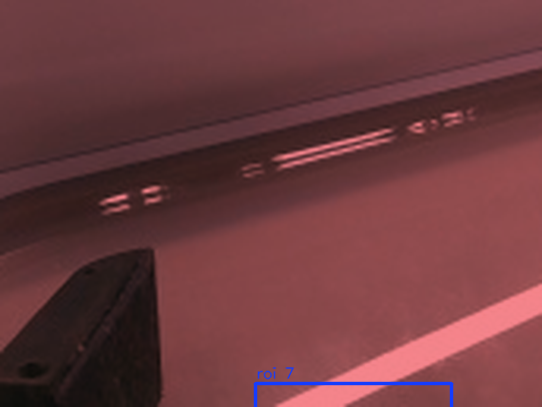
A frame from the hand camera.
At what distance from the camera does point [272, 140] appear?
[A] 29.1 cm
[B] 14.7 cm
B
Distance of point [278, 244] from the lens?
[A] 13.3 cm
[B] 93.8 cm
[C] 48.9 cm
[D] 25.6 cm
A
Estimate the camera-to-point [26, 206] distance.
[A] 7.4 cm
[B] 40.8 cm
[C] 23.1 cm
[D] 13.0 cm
D
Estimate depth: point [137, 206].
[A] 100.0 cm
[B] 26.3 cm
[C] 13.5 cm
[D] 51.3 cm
C
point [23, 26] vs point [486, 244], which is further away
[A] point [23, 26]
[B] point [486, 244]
B
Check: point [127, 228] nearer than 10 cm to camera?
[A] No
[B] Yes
A
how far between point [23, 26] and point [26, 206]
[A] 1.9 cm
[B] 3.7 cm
B
